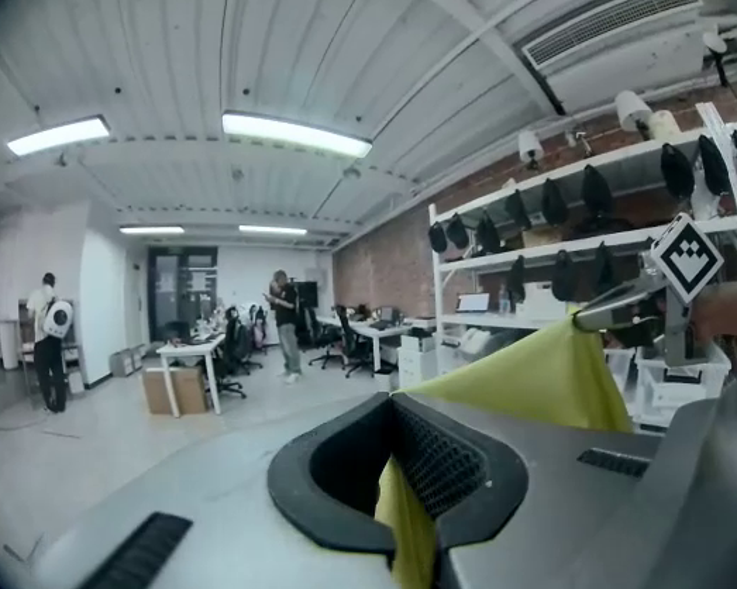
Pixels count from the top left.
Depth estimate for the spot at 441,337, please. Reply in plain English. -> Maybe 5.0 feet.
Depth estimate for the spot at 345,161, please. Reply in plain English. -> Maybe 7.7 feet.
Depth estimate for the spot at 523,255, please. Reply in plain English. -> Maybe 3.5 feet.
